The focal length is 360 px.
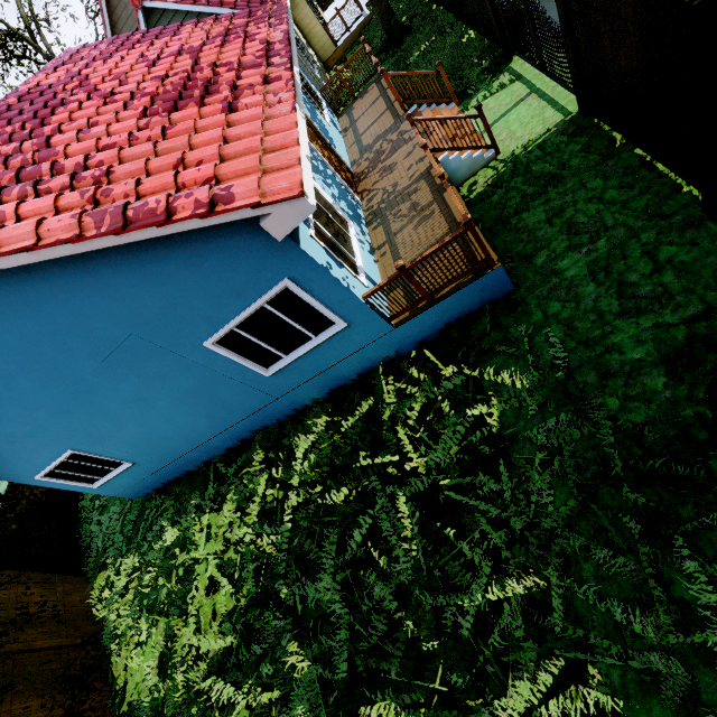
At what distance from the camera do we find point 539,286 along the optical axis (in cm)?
584

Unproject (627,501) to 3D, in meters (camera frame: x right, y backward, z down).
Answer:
(3.04, -4.04, 1.61)

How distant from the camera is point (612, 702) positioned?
3402 millimetres

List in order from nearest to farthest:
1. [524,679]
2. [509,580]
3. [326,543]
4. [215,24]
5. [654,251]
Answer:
[524,679] < [509,580] < [654,251] < [326,543] < [215,24]

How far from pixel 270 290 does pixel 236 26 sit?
8.45 meters

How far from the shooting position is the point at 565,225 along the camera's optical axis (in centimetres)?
602

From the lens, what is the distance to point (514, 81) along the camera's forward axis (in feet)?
27.9

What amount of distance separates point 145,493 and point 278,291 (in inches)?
354

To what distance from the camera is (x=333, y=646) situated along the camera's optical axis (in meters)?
5.28

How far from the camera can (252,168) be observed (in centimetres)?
428

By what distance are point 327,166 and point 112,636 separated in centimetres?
1259

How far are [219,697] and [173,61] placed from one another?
12665 mm

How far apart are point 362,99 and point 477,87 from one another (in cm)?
398

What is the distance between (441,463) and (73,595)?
11502mm

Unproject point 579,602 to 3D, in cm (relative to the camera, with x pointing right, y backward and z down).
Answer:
(242, -393, 267)

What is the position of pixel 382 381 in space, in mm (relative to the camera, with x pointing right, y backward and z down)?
(466, -6934, 444)

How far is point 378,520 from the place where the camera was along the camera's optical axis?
5645 mm

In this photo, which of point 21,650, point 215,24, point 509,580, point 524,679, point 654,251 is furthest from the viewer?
point 215,24

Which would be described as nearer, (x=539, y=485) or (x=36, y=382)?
(x=539, y=485)

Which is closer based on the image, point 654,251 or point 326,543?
point 654,251

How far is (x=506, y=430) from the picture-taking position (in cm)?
517

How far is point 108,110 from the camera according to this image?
20.6 feet

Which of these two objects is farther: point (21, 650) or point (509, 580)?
point (21, 650)
